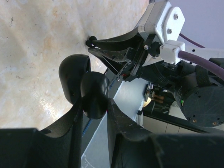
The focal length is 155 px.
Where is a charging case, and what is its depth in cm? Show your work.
Pixel: (95, 90)
Edge pixels: (81, 94), (107, 96)
Apparent span = √((107 - 81)² + (96 - 94)²) = 26 px
Actual span ≈ 2.1 cm
Depth = focal length × actual span / apparent span = 155 × 2.1 / 26 = 12.5 cm
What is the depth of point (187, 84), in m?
0.201
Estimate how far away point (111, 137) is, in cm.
10.8
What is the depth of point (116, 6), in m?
0.401
